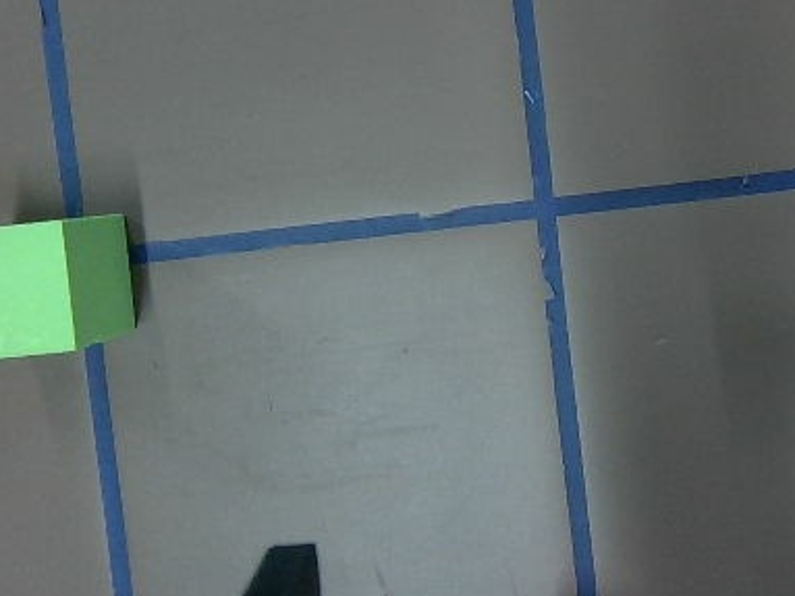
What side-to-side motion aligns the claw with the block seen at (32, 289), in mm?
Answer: left: 241 millimeters
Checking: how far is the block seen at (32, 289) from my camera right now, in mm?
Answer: 436 millimeters
